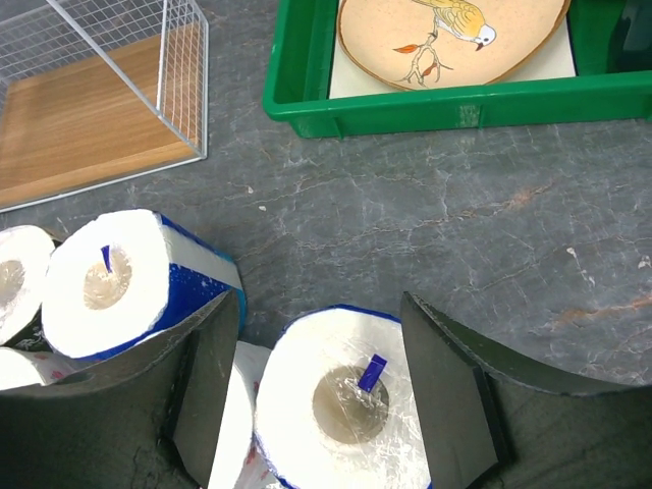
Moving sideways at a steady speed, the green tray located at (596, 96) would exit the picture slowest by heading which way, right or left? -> left
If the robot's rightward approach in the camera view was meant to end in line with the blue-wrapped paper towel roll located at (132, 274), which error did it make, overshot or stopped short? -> overshot
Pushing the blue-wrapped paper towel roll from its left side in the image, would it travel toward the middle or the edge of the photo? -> the middle
